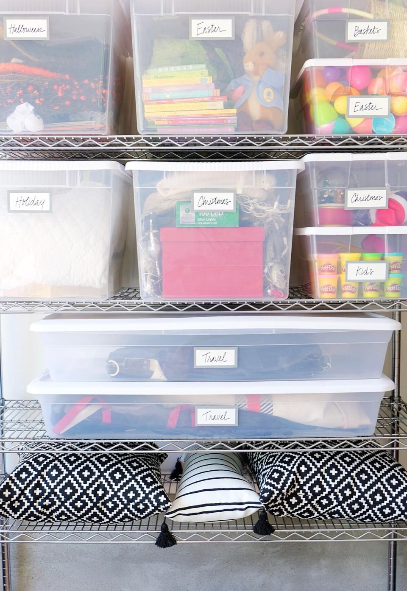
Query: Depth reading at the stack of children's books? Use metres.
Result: Around 1.40 meters.
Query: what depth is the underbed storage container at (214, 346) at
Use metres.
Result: Around 1.50 meters.
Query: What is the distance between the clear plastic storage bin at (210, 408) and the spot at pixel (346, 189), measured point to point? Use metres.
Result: Around 0.63 meters.
